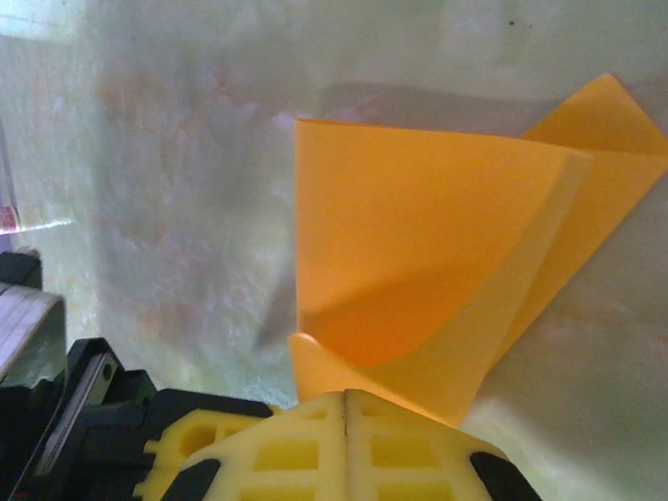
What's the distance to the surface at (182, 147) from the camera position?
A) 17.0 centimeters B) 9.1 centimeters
A
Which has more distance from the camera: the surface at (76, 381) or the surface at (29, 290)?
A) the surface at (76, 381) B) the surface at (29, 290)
A
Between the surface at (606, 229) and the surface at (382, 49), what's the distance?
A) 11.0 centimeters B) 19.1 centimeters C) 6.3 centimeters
C
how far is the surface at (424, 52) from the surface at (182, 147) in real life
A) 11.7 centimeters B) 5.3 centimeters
A
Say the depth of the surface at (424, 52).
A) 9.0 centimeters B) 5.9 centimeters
A
